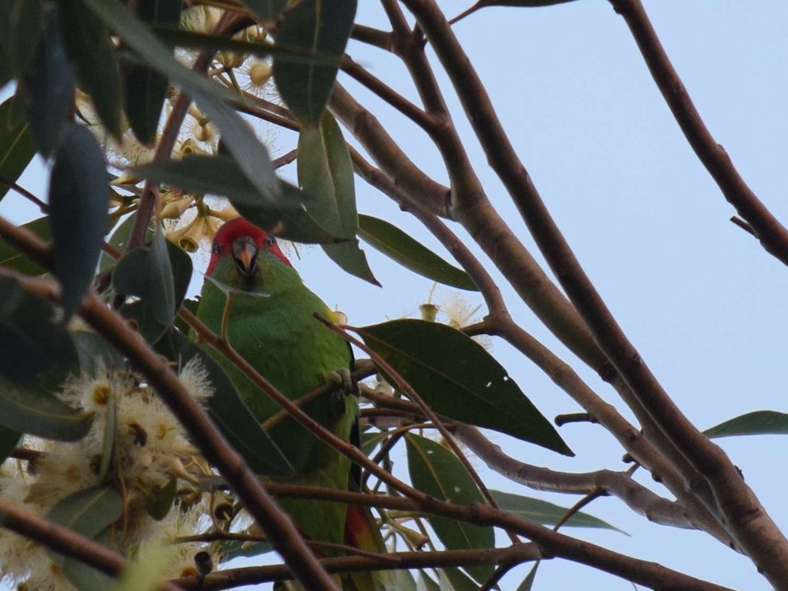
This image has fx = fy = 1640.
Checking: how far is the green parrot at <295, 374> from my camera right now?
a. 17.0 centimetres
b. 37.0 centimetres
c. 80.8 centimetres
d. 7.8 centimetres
c.
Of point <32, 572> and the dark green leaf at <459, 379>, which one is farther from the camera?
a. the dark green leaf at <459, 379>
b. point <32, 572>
a.
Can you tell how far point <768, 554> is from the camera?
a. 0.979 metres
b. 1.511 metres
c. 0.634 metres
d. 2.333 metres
c.
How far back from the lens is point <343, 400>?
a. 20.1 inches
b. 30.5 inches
b.
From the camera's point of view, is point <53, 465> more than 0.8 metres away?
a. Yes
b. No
b.
